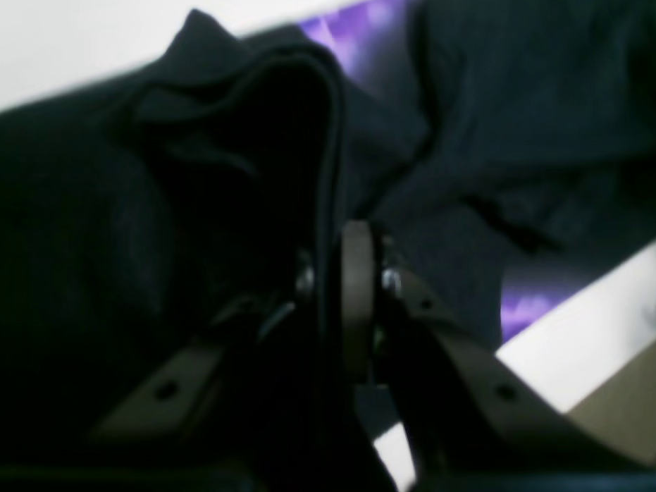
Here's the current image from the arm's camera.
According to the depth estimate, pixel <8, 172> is 117 mm from the camera.
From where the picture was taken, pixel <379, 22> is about 161 mm away.
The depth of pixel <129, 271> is 118 mm.
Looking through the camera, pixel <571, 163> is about 155 mm away.
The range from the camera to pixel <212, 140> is 121 mm.
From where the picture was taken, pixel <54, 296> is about 115 mm away.
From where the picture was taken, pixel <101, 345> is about 116 mm away.
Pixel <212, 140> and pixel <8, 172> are 61 mm apart.
